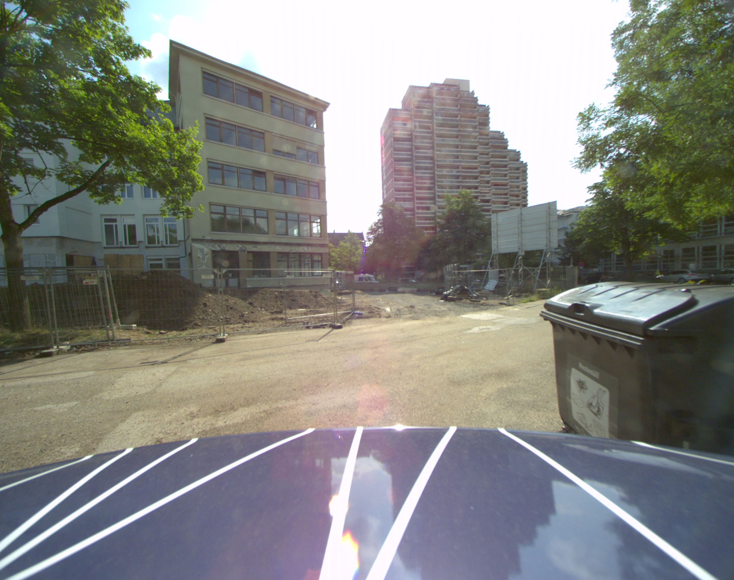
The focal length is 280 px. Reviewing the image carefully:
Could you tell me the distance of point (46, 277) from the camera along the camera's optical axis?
6.05 metres

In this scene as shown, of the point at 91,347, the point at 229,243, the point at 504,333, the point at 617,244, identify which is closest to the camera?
the point at 91,347

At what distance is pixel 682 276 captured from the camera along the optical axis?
118 ft

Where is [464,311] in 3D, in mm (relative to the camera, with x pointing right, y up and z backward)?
(5156, -1131, -14798)

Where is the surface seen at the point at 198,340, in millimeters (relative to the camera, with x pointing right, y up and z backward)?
(-5077, -1508, -8168)

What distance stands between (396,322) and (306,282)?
19.9 m

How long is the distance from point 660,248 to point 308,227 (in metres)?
40.6

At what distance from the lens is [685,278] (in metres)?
35.6

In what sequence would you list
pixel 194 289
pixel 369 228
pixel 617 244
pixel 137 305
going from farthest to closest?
1. pixel 369 228
2. pixel 617 244
3. pixel 194 289
4. pixel 137 305

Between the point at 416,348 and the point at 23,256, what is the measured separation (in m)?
34.7

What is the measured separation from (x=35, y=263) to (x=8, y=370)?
90.6 ft

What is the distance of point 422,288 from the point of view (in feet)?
102

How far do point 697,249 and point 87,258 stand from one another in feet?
203

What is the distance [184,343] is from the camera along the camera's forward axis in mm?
7773

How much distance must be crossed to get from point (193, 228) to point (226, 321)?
55.0ft

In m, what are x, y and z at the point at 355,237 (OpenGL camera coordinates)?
(-2.12, 9.59, -50.01)

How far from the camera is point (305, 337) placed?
849 centimetres

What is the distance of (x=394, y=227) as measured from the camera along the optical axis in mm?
40288

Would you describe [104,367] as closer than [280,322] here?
Yes

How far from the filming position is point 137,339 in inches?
321

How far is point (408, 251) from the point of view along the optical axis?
123ft

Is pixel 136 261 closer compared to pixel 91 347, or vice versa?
pixel 91 347

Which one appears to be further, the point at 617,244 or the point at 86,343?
the point at 617,244
